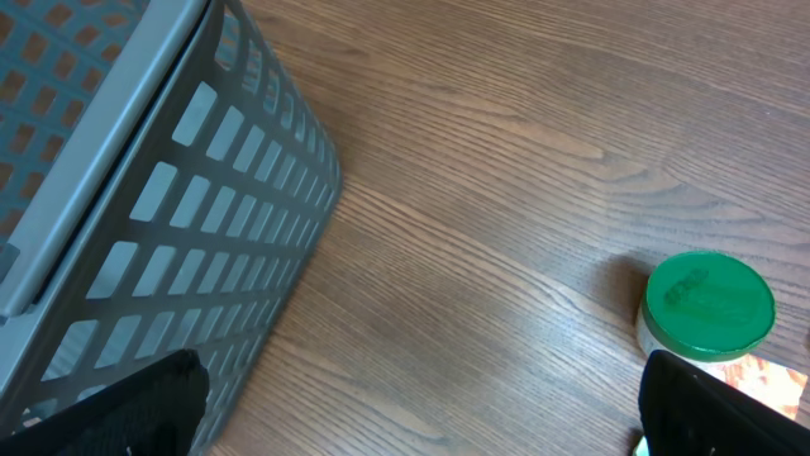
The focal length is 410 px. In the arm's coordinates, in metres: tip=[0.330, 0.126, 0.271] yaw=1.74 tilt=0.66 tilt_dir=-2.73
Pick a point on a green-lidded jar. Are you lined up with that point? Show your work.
Green-lidded jar: at (706, 312)
Going straight down, the gripper lands at: (461, 322)
Error right in the image ≈ 0.153 m
Error up in the image ≈ 0.012 m
Image right, in the arm's axes = (cos(yaw), sin(yaw)) = (cos(1.74), sin(1.74)) = (-0.168, 0.986)
Image up, in the arm's axes = (-sin(yaw), cos(yaw)) = (-0.986, -0.168)
Move = error right * image right + error up * image up = 0.153 * (-0.168, 0.986) + 0.012 * (-0.986, -0.168) = (-0.038, 0.149) m
New position = tip + move = (0.330, 0.126) + (-0.038, 0.149) = (0.292, 0.275) m
Distance to move = sqrt((-0.038)^2 + 0.149^2) = 0.154 m
Lined up (within 0.02 m)? 0.154 >= 0.02, so no
